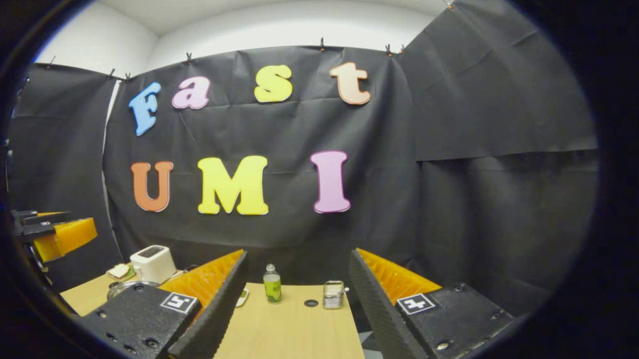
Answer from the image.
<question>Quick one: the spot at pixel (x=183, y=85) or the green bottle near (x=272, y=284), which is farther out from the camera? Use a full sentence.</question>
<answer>In terms of distance to the camera, between the green bottle near (x=272, y=284) and the spot at pixel (x=183, y=85) the larger belongs to the spot at pixel (x=183, y=85).</answer>
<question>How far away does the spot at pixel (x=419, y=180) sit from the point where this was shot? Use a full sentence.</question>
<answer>The spot at pixel (x=419, y=180) has a depth from the camera of 92.0 cm.</answer>
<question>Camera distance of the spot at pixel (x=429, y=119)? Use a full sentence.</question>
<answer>The camera is separated from the spot at pixel (x=429, y=119) by 81.1 cm.</answer>
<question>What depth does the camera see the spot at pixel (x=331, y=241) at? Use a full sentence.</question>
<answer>The spot at pixel (x=331, y=241) has a depth from the camera of 89.7 cm.</answer>
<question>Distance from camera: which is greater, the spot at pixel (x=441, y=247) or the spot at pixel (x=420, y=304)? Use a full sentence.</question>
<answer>Of the spot at pixel (x=441, y=247) and the spot at pixel (x=420, y=304), the more distant from the viewpoint is the spot at pixel (x=441, y=247).</answer>
